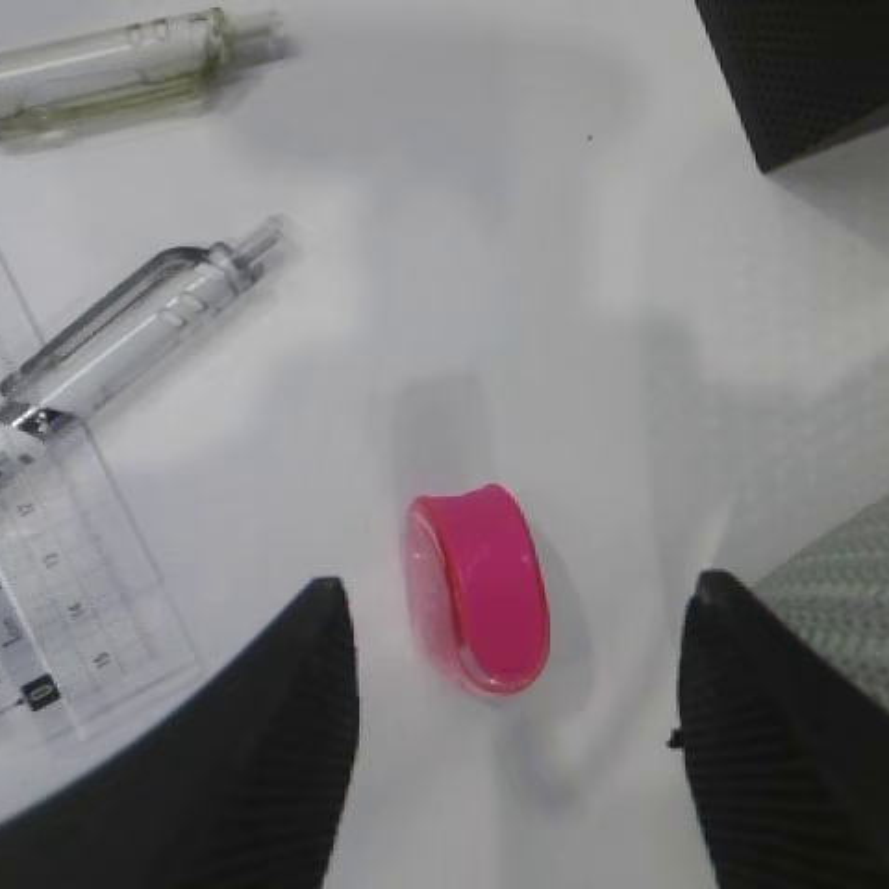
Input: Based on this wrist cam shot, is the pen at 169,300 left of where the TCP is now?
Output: yes
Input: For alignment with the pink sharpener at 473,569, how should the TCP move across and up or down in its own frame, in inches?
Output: 0.3 to the left / 0.9 down
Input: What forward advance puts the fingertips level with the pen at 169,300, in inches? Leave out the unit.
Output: 2.8
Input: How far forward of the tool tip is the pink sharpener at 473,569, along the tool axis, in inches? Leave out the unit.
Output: 1.6
